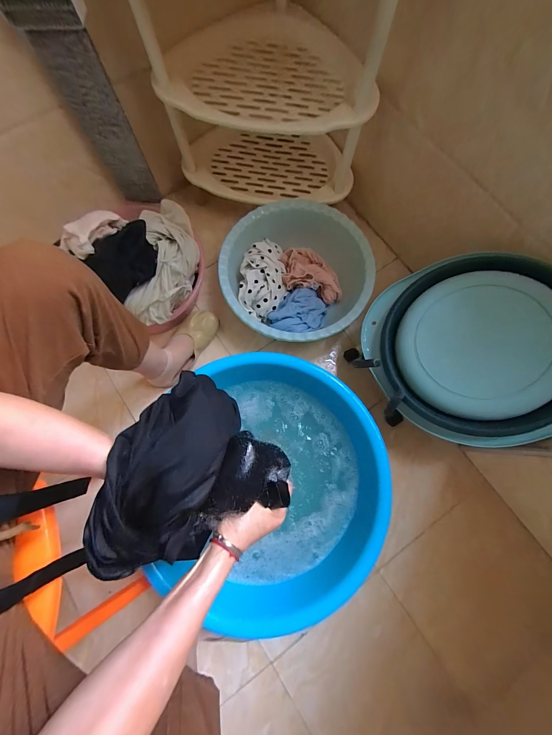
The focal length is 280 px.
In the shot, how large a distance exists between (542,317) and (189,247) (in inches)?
27.93

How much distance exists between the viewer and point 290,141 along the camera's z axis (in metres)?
0.823

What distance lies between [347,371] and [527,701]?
2.416ft

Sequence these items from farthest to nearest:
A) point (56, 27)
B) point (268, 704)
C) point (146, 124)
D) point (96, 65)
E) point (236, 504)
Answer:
point (146, 124) > point (268, 704) > point (96, 65) > point (56, 27) > point (236, 504)

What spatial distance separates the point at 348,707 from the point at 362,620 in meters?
0.154

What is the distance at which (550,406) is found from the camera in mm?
463

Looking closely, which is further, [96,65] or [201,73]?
[201,73]

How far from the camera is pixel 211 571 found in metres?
0.323

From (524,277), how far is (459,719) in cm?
87.8

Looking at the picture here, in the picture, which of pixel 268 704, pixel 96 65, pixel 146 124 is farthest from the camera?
pixel 146 124

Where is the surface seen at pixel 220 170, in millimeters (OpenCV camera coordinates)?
(-164, -584, 826)

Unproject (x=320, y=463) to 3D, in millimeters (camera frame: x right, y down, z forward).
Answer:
(100, 215, 625)

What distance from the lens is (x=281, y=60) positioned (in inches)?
25.60

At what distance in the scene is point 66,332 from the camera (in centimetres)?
33.2

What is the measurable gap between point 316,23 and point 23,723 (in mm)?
1281

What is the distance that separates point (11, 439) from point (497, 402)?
0.692 m

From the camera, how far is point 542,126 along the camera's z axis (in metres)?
0.433

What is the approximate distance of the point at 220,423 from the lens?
35.6 cm

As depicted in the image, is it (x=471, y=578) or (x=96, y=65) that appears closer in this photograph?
(x=96, y=65)

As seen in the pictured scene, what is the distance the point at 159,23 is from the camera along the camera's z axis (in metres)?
0.518

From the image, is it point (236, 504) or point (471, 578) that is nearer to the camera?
point (236, 504)

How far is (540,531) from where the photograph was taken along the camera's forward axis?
0.645 metres

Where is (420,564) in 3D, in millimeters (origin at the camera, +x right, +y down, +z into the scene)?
(336, 459, 648)
